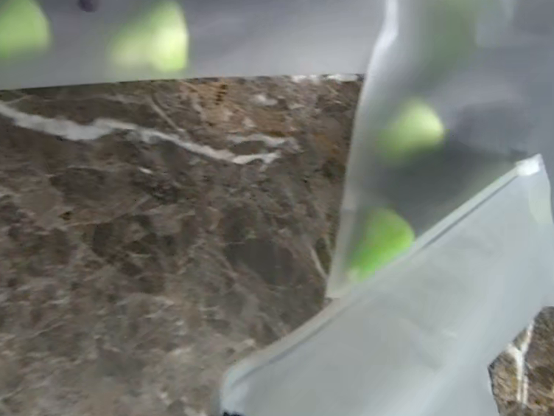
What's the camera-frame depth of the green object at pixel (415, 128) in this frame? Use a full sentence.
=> From the lens, the green object at pixel (415, 128) is about 0.250 m away.
